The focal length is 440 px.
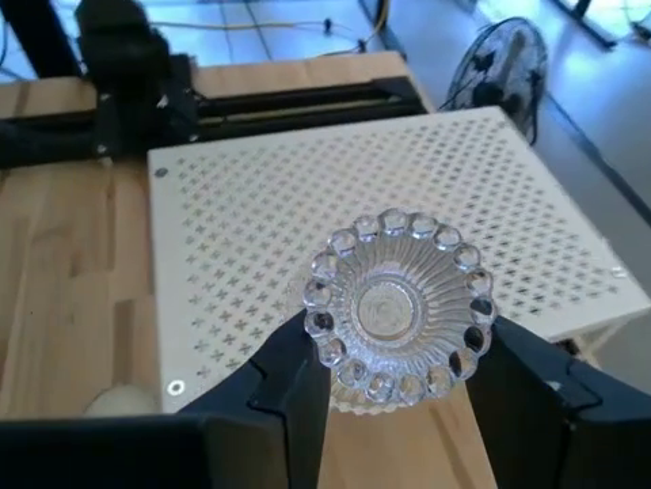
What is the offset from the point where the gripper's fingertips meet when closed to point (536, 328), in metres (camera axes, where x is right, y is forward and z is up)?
(0.115, 0.162, -0.035)

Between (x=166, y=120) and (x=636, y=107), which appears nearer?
(x=166, y=120)

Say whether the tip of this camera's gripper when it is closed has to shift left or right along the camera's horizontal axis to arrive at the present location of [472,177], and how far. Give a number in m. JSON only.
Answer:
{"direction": "right", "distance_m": 0.102}

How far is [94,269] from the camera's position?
476 mm

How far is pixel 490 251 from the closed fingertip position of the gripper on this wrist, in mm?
223

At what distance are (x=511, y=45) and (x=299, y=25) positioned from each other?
141.7cm

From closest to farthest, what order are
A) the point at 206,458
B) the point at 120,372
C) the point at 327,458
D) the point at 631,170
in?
the point at 206,458 < the point at 327,458 < the point at 120,372 < the point at 631,170

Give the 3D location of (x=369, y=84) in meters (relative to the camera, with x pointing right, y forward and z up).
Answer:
(0.069, 0.668, 0.243)

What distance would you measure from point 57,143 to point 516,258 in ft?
1.772

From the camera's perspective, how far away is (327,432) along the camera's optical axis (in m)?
0.378

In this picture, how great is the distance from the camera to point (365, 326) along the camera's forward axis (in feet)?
0.289

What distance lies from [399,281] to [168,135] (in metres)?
0.544

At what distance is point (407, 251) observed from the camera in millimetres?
89

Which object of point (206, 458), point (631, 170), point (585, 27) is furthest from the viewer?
point (585, 27)

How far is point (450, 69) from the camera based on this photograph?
2352 mm

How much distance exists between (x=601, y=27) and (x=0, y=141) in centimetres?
331.8

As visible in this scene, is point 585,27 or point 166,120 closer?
point 166,120

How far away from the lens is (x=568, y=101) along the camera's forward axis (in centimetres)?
224.5

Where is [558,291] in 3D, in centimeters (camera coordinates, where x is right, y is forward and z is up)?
(15.9, 28.7, -3.2)

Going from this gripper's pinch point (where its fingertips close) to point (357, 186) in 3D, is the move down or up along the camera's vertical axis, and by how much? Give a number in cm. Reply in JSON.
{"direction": "up", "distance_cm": 6.4}

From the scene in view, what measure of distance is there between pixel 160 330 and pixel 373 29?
263.2 centimetres

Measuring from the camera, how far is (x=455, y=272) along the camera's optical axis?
0.087 meters

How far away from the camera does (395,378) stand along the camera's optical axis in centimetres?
8.4

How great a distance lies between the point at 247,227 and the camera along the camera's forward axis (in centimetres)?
31.6

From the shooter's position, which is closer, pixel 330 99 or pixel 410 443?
pixel 410 443

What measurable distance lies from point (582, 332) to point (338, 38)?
2489 millimetres

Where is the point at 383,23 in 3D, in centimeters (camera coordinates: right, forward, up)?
(34.0, 253.7, 128.4)
